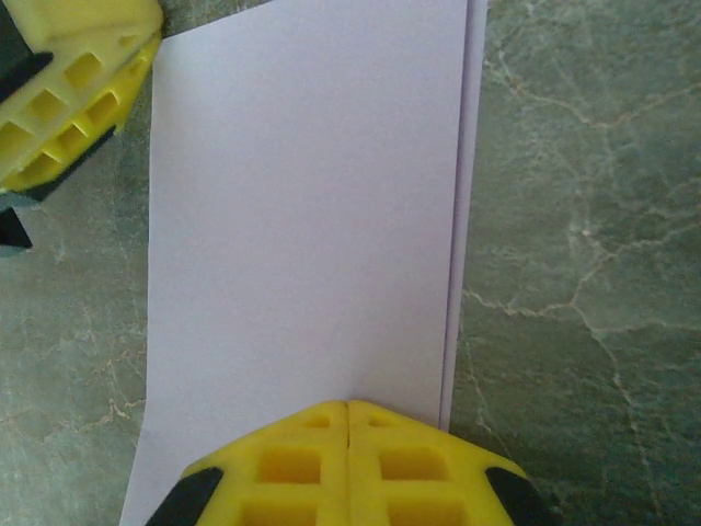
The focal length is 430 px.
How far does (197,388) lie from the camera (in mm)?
99

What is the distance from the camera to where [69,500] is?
0.15 metres

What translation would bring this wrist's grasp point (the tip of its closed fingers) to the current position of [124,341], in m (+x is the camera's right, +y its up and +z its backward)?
(-0.063, 0.013, -0.023)

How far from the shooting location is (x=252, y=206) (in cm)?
8.2

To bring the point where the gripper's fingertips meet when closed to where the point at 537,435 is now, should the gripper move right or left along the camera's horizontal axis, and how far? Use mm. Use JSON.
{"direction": "right", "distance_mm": 24}

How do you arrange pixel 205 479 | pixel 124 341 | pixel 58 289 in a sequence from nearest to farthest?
pixel 205 479
pixel 124 341
pixel 58 289

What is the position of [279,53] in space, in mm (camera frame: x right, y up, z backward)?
(-13, 36, -74)

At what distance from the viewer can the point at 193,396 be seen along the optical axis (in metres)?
0.10

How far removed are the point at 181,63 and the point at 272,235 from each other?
0.04m

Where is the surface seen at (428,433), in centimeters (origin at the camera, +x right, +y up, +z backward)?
(1.1, -2.5, -6.2)

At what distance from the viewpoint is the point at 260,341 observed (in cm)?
8.5

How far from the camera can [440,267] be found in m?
0.06

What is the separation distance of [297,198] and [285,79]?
2.1 cm

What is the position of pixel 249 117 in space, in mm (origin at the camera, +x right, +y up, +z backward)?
(-20, 27, -80)

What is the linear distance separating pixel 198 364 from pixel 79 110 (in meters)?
0.06

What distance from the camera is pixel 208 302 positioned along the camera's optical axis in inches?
3.67

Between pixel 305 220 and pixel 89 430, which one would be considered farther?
pixel 89 430

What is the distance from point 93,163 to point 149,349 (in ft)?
0.17

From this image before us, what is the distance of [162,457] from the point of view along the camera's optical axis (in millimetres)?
112

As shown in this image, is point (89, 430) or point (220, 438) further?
point (89, 430)

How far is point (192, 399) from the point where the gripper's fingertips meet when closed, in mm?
40

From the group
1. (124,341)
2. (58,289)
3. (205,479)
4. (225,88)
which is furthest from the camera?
(58,289)

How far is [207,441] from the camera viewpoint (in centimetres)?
10.0

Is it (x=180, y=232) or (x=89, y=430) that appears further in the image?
(x=89, y=430)

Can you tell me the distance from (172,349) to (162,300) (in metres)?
0.01

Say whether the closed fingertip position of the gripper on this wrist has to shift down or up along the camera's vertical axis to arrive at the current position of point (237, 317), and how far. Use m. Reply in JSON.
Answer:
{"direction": "up", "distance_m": 0.023}

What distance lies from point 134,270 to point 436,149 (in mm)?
85
